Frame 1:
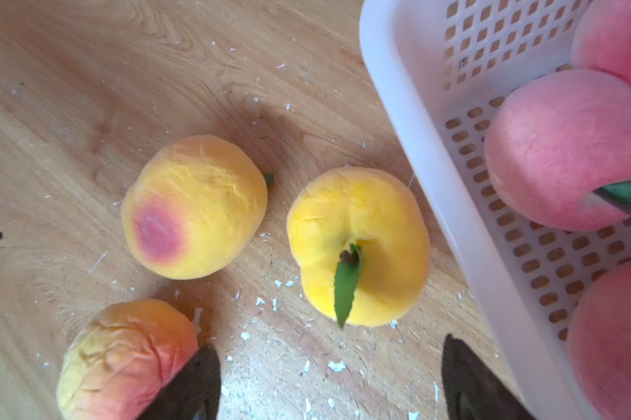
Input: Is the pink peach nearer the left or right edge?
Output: right
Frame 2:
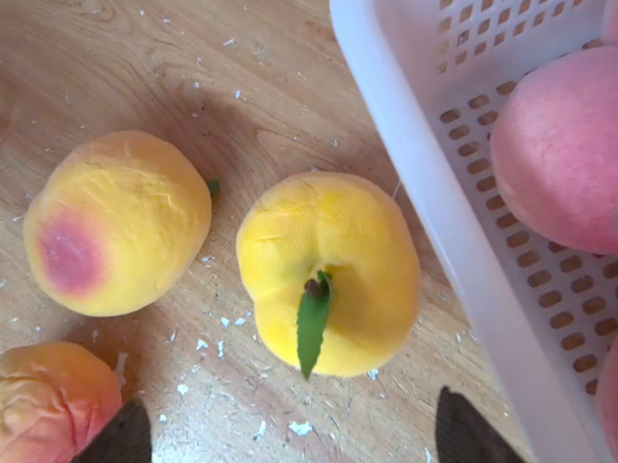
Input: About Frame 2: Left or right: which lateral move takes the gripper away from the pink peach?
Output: left
